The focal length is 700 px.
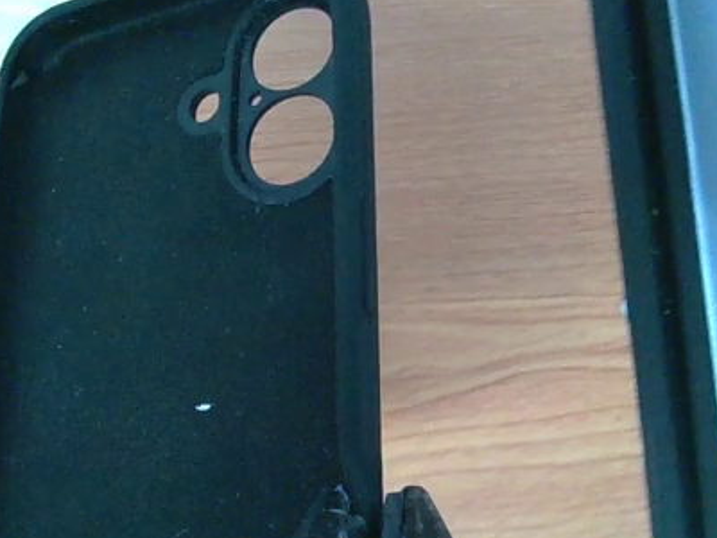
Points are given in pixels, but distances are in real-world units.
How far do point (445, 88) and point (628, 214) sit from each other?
6.9cm

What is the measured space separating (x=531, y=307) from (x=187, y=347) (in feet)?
0.40

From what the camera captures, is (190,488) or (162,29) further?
(162,29)

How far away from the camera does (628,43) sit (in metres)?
0.23

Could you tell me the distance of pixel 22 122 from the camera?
13.3 cm

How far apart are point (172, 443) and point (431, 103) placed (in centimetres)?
14.0

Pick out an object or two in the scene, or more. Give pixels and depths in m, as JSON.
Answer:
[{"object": "black phone case", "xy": [151, 386], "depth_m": 0.110}]

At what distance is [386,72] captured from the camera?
8.37 inches

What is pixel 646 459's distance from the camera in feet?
0.66

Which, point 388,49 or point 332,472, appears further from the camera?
point 388,49

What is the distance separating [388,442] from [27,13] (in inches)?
6.39

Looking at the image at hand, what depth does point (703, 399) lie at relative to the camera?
0.23 m

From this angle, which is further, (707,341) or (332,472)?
(707,341)

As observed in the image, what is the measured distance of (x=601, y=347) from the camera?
20.4cm

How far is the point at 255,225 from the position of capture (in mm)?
111

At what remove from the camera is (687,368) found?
0.756 ft

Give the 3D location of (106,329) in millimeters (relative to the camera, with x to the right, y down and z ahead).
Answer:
(-41, 10, 116)

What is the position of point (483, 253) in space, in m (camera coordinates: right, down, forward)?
(0.037, -0.004, 0.206)
